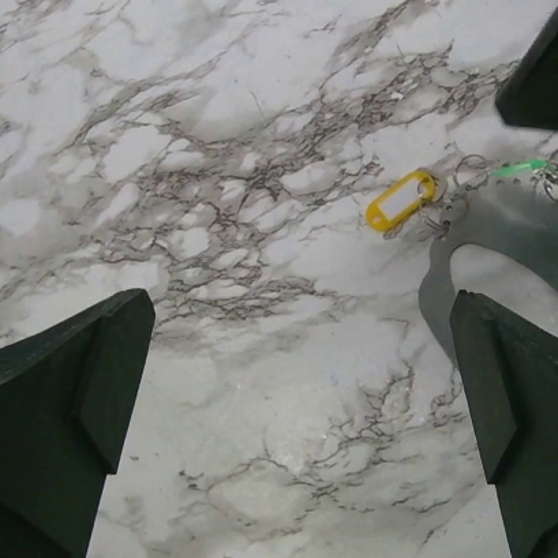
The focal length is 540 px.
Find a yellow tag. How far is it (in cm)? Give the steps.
Pixel: (412, 190)
Edges: (368, 224), (433, 178)
Apparent span = √((433 - 368)² + (224 - 178)²) = 80 px
Physical span ≈ 5.0 cm
Depth = focal length · physical span / apparent span = 540 · 5.0 / 80 = 33.8 cm
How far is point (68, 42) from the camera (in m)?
0.47
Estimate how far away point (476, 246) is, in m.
0.32
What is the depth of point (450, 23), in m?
0.38
